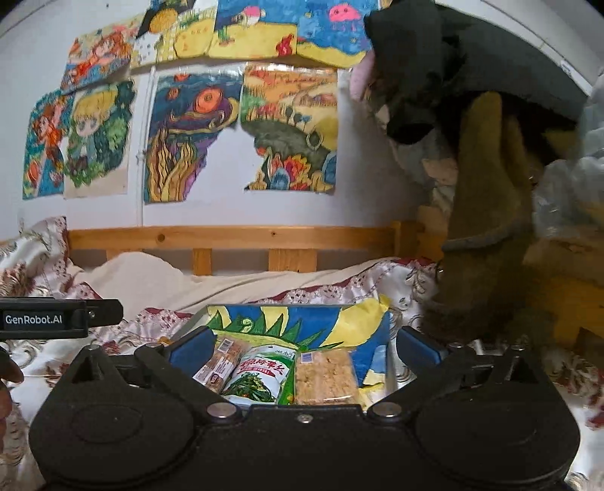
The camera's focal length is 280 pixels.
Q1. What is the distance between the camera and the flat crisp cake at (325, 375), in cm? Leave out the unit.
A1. 33.0

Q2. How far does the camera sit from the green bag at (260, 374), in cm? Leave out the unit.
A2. 35.8

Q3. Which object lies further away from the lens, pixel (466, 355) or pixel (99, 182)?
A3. pixel (99, 182)

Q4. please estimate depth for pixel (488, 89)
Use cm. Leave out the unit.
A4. 27.9

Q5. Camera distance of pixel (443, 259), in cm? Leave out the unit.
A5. 35.7

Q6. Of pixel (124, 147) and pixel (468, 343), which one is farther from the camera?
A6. pixel (124, 147)

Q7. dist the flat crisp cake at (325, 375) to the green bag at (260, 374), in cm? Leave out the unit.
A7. 9.1

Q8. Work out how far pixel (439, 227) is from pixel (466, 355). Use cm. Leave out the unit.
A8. 60.0

